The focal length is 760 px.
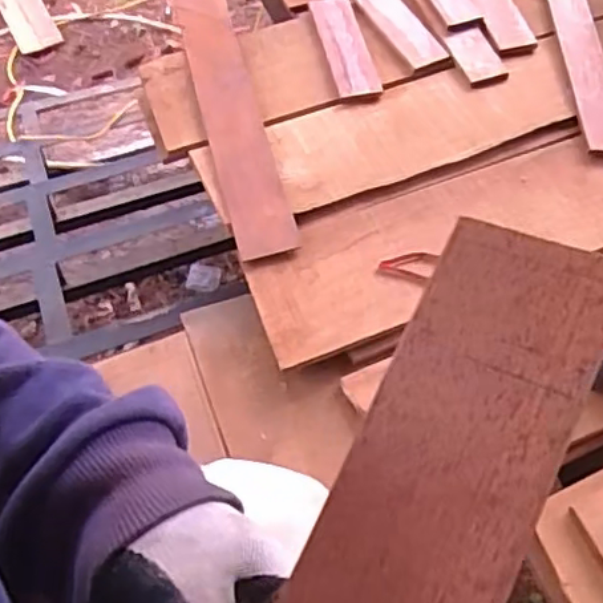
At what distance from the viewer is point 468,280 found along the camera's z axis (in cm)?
27.2

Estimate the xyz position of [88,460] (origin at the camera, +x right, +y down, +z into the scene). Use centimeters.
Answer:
(-7.9, 5.9, 29.2)

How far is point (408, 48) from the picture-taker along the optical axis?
1.14 meters

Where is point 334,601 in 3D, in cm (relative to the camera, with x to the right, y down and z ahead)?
(1.1, 9.6, 25.4)

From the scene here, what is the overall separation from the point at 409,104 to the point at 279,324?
42.4cm

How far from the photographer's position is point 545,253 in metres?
0.26

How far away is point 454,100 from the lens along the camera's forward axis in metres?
1.10

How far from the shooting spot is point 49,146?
1871 millimetres

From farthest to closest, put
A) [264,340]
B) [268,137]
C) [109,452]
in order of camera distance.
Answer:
[268,137] → [264,340] → [109,452]

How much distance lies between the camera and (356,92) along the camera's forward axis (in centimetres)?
108.4

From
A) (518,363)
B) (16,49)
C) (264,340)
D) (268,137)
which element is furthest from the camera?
(16,49)

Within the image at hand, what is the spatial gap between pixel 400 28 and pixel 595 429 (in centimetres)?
66.8

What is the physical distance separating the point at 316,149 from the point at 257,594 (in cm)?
83.5

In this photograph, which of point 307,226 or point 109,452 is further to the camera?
point 307,226

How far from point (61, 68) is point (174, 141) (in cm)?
134.5

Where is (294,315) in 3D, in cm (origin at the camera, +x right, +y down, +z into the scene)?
(-0.8, 1.5, 89.9)

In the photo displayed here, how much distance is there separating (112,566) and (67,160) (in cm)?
176.9

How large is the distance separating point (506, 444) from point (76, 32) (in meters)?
2.30

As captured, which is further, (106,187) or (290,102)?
(106,187)

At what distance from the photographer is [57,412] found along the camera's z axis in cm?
31.5

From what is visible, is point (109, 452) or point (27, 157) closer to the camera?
point (109, 452)

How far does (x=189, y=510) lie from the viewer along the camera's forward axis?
0.28m

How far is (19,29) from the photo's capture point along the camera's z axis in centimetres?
229.2
